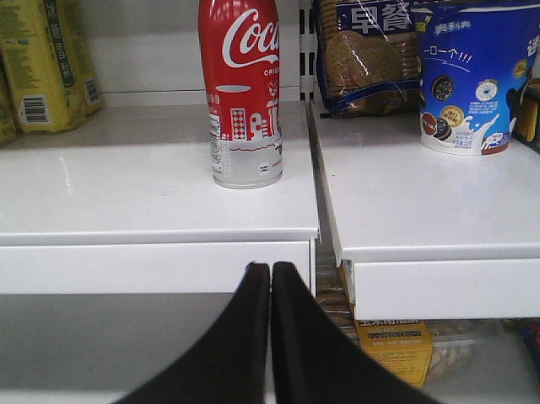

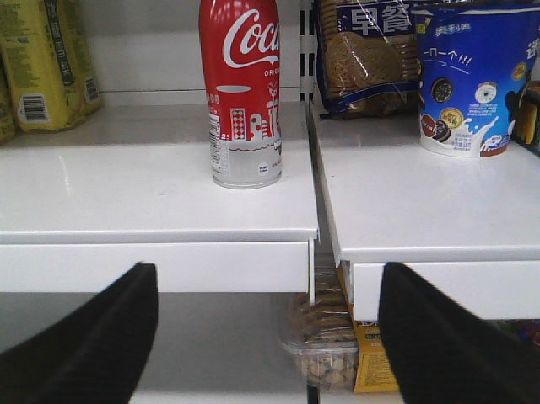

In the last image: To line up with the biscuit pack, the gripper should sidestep left.
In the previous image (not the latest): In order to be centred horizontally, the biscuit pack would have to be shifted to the left.
